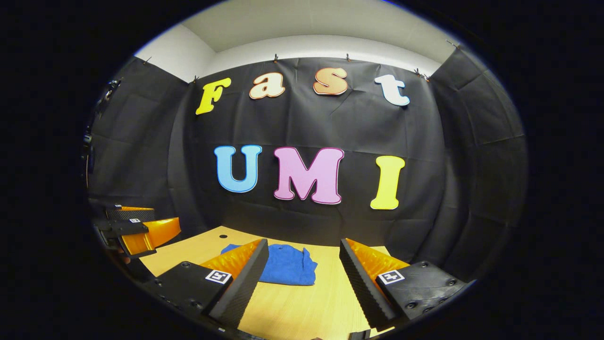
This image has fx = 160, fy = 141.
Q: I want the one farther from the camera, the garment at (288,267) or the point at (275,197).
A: point at (275,197)
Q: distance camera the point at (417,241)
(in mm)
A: 642
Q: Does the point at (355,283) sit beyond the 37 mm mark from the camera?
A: Yes.
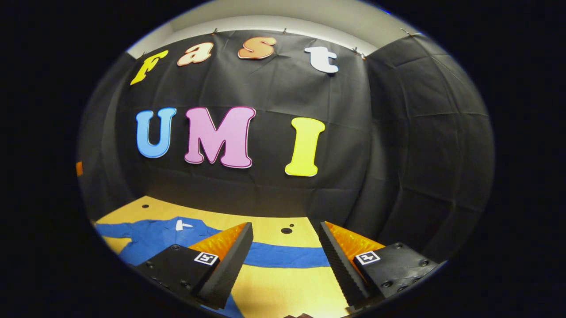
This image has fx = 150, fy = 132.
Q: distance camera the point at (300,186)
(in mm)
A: 707
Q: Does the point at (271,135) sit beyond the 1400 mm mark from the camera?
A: No.
